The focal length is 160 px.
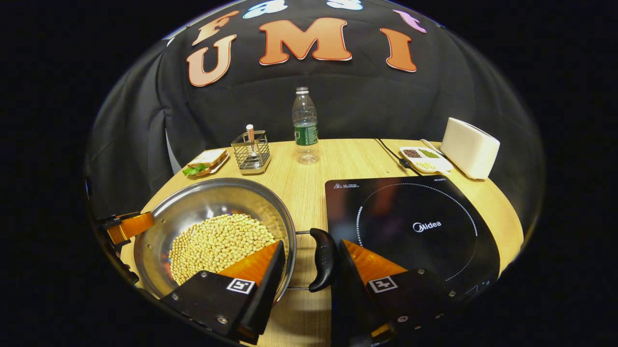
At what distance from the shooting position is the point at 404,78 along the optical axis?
44.5 cm

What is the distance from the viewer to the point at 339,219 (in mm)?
194

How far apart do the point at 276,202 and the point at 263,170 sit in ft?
0.805

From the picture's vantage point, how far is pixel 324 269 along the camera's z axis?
104mm

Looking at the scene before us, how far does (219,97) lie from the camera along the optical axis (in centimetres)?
51.2

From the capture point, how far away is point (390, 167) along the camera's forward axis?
38.2 centimetres

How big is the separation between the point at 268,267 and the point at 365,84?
69.1cm

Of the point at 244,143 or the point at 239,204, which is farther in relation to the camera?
the point at 244,143

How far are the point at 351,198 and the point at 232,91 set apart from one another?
66.2cm

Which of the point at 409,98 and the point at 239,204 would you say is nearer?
the point at 239,204

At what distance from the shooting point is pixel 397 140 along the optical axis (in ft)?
1.819

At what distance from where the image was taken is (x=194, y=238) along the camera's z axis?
187 mm

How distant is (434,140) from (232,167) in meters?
0.969

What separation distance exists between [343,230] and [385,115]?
617mm

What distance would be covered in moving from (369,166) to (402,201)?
0.211 metres

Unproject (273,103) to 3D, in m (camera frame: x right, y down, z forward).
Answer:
(-0.151, -0.339, 0.552)

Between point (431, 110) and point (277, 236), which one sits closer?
point (277, 236)

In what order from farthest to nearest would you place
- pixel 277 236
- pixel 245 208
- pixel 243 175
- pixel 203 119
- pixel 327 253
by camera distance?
pixel 203 119, pixel 243 175, pixel 245 208, pixel 277 236, pixel 327 253

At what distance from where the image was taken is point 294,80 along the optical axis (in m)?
0.492

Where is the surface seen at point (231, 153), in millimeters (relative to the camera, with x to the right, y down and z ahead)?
(-312, -104, 548)

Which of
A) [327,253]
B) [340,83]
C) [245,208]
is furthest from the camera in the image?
[340,83]

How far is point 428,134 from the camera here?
60.4 centimetres

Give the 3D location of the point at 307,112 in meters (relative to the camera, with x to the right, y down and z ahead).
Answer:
(-0.006, -0.183, 0.352)
